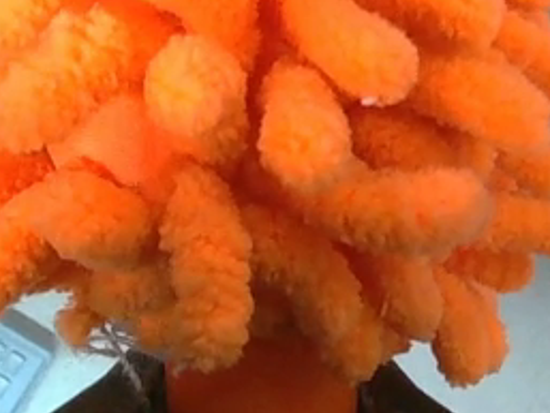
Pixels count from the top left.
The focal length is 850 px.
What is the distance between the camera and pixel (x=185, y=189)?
8.3 centimetres.
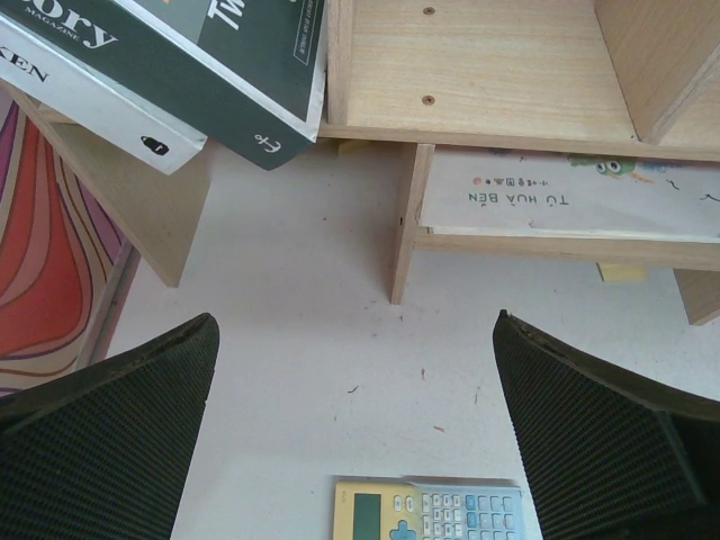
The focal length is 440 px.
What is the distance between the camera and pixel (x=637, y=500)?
7.3 centimetres.
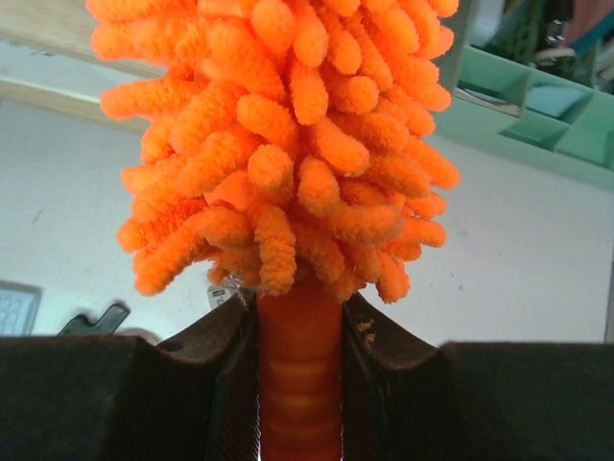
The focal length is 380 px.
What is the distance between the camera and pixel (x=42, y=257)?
42.5 centimetres.
